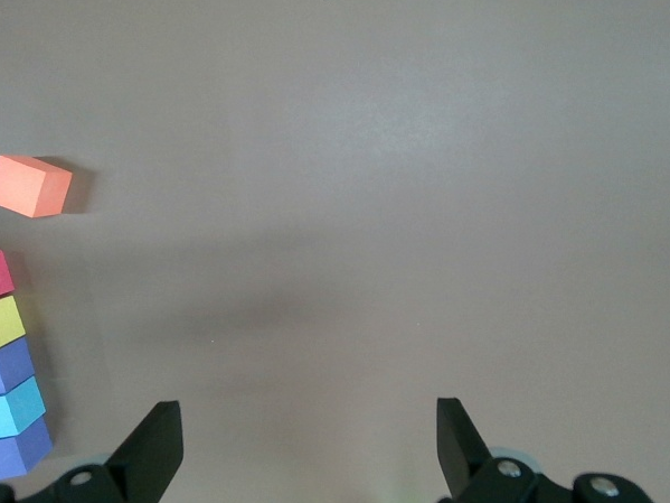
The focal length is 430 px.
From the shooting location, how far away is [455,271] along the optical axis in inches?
24.93

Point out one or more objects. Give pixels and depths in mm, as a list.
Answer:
- orange cube [28, 186]: 541 mm

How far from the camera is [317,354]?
653 mm

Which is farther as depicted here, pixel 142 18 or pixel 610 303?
pixel 610 303

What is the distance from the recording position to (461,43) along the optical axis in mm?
578

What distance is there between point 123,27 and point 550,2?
570mm

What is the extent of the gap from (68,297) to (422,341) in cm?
52.5

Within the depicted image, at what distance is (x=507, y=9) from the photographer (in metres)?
0.57

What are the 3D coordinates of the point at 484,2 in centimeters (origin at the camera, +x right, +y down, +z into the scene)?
(20.0, -33.1, 56.9)

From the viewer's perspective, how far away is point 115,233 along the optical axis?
0.61 meters

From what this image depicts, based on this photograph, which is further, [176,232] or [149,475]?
[176,232]

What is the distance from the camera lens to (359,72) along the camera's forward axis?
1.912ft

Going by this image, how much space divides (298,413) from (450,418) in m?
0.57

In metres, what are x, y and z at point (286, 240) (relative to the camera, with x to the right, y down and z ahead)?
(-0.069, -0.016, 0.622)

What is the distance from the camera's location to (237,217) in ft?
2.02

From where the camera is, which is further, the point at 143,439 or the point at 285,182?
the point at 285,182

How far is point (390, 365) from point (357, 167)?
0.30 meters

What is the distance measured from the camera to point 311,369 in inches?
25.87
